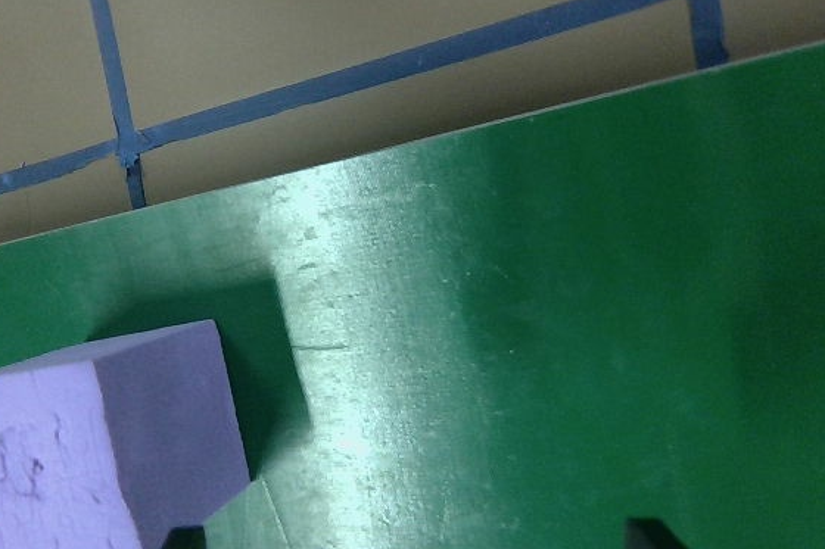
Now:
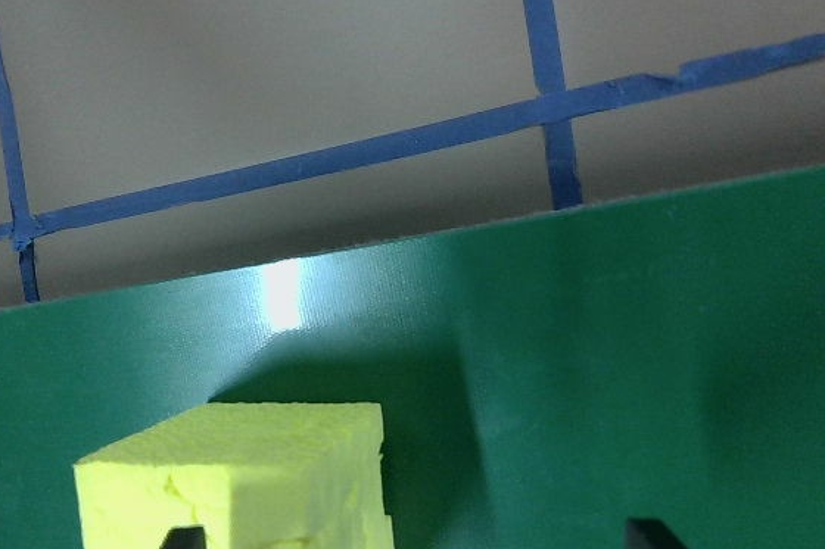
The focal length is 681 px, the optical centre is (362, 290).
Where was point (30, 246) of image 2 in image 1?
[136, 162]
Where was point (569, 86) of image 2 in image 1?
out of view
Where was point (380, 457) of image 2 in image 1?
moved
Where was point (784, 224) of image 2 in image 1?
out of view
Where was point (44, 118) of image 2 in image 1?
[145, 29]
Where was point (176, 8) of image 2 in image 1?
out of view
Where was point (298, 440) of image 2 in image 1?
moved
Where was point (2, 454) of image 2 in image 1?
hidden
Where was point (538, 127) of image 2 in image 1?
out of view
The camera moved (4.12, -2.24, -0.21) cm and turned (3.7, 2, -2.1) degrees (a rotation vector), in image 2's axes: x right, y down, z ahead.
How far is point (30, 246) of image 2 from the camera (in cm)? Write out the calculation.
In image 1: (136, 162)
Lens distortion: small
Without the rotation = (136, 162) rotated by (-3.7, -2, 2.1) degrees = (116, 197)
Shift in x = 116 - 30 = 86 px
Pixels from centre = 116 - 362 = -246 px
Depth = (focal length * move right - pixels from centre * move ahead) / shift = (681 * 4.12 - (-246) * (-0.21)) / 86 = (2805.72 - 51.66) / 86 = 2754.06 / 86 = 32.0 cm
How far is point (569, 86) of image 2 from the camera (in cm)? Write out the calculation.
In image 1: out of view, so can't triangulate
Depth by eye: about 23.9 cm
